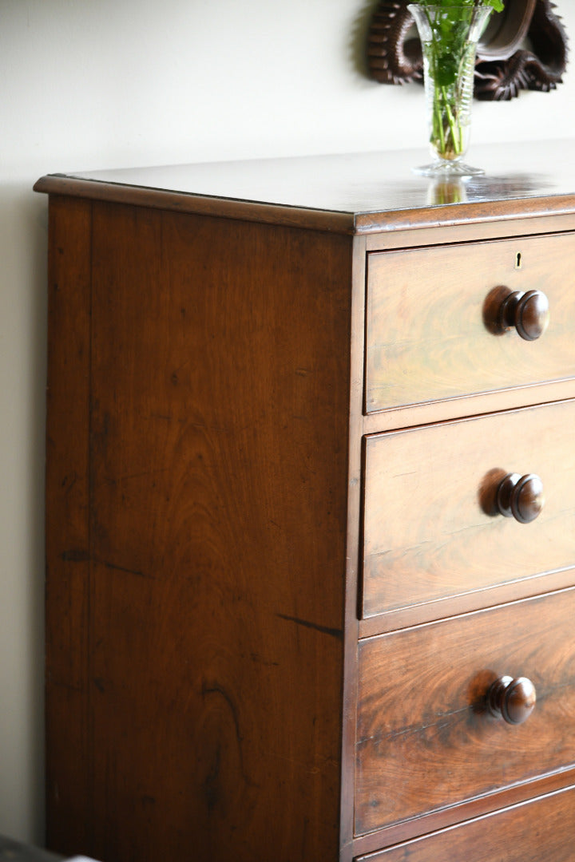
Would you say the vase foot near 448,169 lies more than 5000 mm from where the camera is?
no
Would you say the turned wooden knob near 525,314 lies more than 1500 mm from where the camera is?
yes
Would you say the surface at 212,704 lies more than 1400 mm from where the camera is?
yes
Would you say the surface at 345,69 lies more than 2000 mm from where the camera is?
yes
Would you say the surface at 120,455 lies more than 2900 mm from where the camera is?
no
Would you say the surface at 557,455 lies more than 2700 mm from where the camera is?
no
